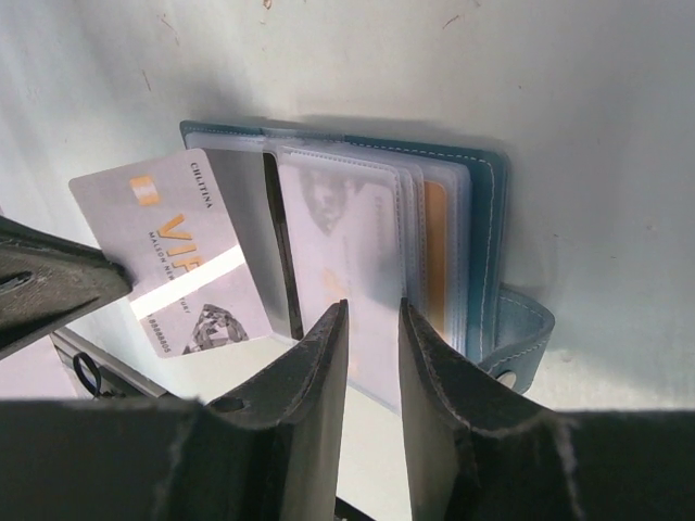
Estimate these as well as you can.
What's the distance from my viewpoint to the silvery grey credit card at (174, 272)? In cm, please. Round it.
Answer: 20 centimeters or so.
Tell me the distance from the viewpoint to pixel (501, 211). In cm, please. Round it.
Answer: That's 13 centimeters.
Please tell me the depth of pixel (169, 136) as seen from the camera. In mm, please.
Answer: Depth: 243 millimeters.
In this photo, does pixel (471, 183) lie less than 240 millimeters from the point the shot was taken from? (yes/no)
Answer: yes
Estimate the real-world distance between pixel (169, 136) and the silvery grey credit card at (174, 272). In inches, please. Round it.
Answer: That's roughly 3 inches.
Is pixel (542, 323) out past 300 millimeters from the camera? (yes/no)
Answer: no
